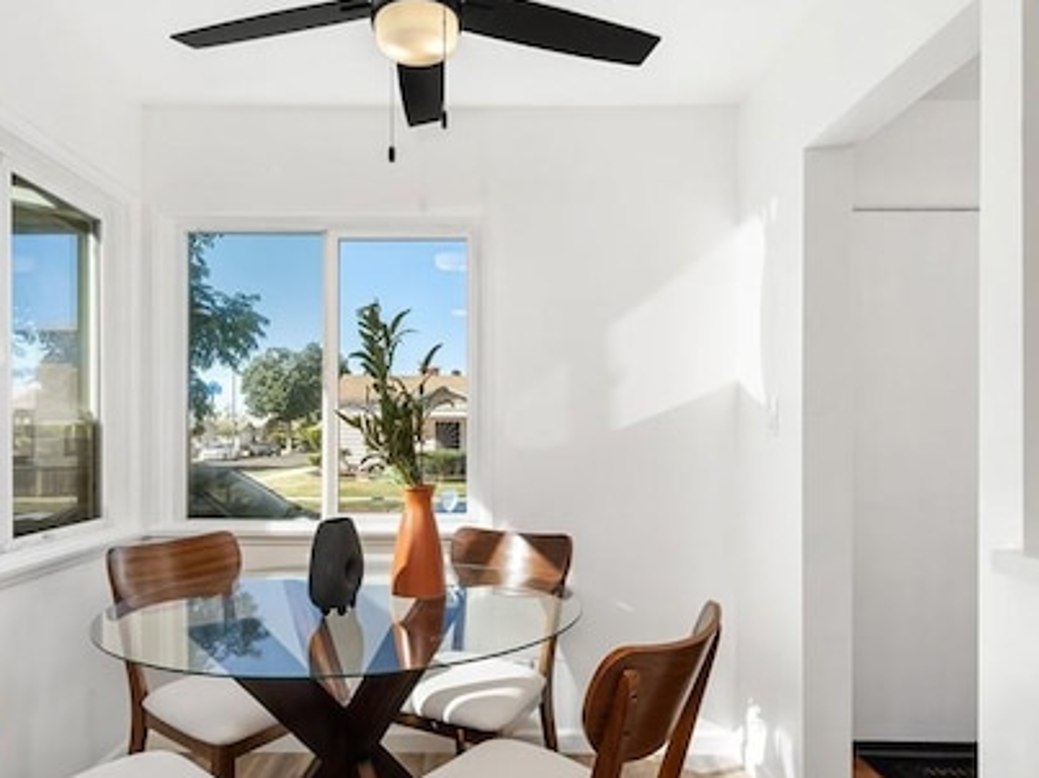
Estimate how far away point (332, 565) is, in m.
2.045
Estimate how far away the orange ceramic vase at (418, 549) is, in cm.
213.1
